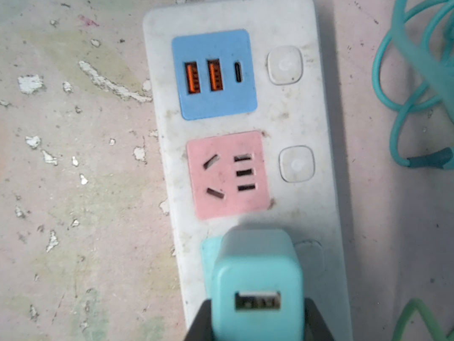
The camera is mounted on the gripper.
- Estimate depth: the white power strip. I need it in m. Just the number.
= 0.122
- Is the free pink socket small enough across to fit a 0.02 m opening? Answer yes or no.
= No
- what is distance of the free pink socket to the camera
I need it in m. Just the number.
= 0.121
